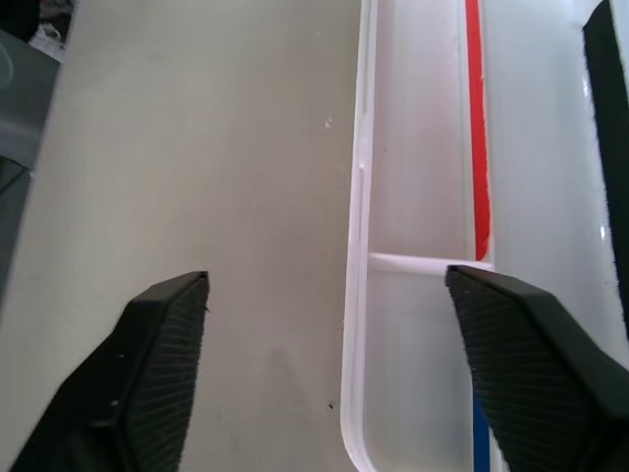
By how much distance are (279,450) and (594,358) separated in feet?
0.310

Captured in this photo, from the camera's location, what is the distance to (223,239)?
151 mm

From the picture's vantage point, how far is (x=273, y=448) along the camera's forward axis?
12.8 cm

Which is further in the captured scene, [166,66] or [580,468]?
[166,66]

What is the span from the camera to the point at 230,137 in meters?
0.164

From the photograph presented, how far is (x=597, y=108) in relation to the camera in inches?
6.31

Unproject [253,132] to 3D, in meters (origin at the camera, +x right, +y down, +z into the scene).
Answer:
(-0.023, -0.039, 0.166)

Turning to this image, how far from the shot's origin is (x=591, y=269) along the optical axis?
146mm

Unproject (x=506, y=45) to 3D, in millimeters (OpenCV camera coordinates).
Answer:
(75, -74, 173)

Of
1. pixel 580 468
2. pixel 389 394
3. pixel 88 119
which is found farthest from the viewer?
pixel 88 119

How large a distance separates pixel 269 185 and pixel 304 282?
0.039 m

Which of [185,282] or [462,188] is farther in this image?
[462,188]

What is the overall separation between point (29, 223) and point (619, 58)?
0.217 m

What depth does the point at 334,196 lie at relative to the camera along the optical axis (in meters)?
0.158

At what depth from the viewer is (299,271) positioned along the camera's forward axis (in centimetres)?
14.8

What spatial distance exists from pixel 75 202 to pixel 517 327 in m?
0.147

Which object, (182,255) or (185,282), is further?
(182,255)

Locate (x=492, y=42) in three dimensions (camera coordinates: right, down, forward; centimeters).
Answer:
(7.0, -7.6, 17.4)

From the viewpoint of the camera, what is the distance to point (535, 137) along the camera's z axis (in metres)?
0.161

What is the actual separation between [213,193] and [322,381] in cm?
7.5

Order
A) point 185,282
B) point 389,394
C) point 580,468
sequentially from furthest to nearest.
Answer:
point 389,394, point 185,282, point 580,468

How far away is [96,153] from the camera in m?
0.160

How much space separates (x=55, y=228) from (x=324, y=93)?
0.112m
